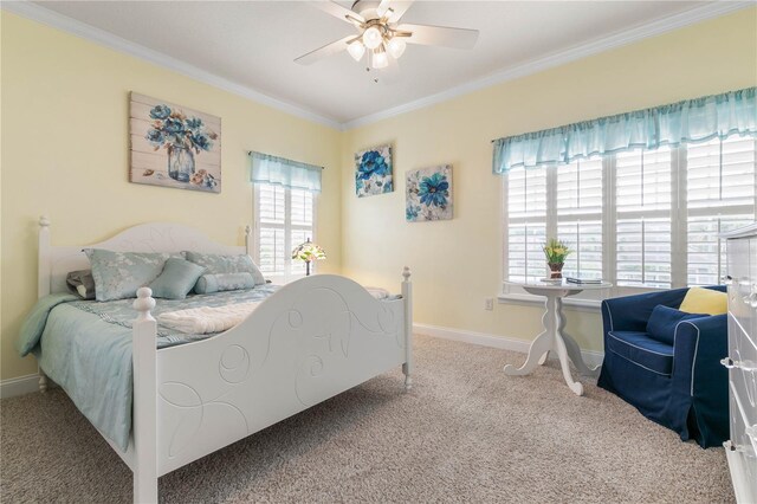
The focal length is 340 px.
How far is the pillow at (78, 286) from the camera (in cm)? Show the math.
Edge pixels: (84, 269), (84, 299)
Physical span ≈ 20.1 cm
Span in pixels = 299 − 269 = 30 px
Distance = focal length × physical span ÷ span in pixels = 340 × 20.1 ÷ 30 = 227.8 cm
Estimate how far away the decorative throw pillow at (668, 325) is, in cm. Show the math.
Edge pixels: (658, 305), (708, 316)
Physical span ≈ 31.3 cm
Span in pixels = √((708 − 658)² + (316 − 305)²) = 51 px
Distance = focal length × physical span ÷ span in pixels = 340 × 31.3 ÷ 51 = 208.7 cm
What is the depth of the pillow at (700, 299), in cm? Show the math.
Edge pixels: (682, 300), (727, 304)
Physical span ≈ 27.6 cm
Span in pixels = √((727 − 682)² + (304 − 300)²) = 45 px
Distance = focal length × physical span ÷ span in pixels = 340 × 27.6 ÷ 45 = 208.5 cm
